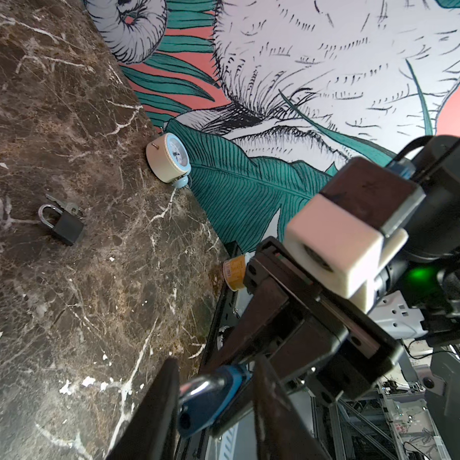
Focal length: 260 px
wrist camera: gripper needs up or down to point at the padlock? down
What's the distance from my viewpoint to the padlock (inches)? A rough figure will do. 5
